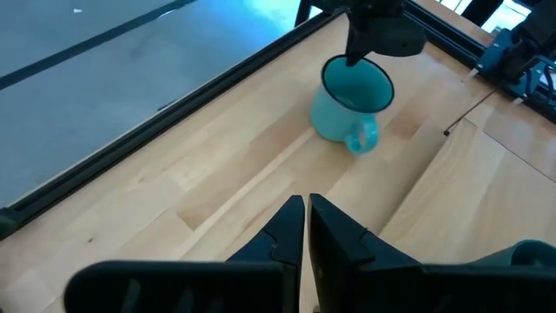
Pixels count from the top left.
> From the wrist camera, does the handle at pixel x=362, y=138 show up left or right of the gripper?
Right
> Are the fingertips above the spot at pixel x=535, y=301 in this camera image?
Yes
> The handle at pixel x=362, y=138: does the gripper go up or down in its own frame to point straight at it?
Down
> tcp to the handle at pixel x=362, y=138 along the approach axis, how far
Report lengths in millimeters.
Around 289mm
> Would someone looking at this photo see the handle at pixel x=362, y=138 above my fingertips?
Yes
